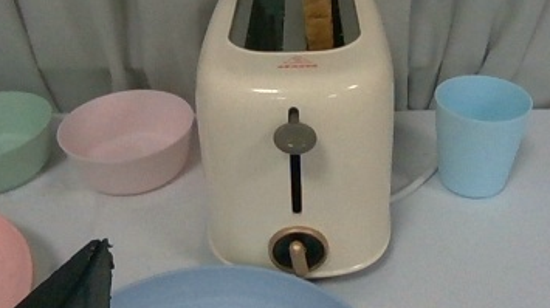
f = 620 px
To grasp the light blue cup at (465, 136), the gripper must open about 64 mm.
